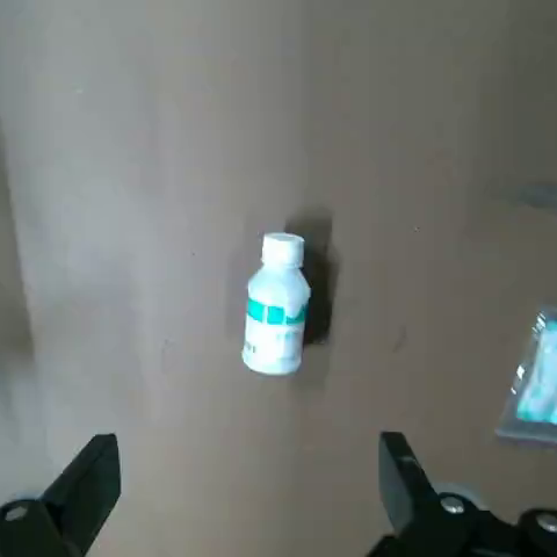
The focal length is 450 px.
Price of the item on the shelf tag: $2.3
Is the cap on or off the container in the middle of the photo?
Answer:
On, closed
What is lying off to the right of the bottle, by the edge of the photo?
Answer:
A shiny clear packet with something pale and teal inside is to the right of the bottle.
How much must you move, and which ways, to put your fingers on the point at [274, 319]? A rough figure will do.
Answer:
About 1 centimetre right, 1 centimetre up and 17 centimetres forward.
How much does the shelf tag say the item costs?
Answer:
The shelf tag says the item costs $2.3.
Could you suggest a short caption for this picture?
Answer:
Small white bottle between gripper fingers
